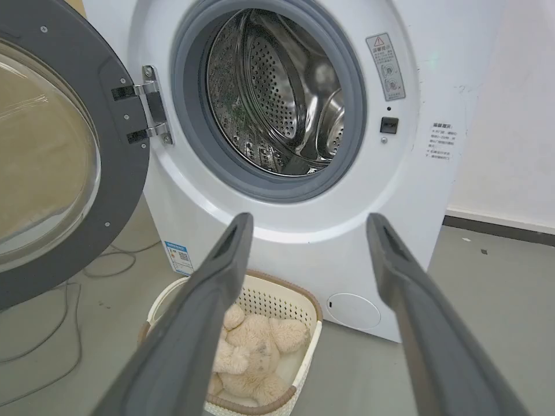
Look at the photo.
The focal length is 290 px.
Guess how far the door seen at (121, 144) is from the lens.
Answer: 49.4 centimetres
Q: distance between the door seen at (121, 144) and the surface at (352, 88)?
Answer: 38.7 centimetres
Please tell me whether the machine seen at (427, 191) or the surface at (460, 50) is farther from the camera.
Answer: the machine seen at (427, 191)
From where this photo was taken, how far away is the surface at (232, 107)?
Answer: 80.5 centimetres
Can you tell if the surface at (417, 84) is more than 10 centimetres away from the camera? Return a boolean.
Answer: true
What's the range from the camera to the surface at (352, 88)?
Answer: 36.8 centimetres
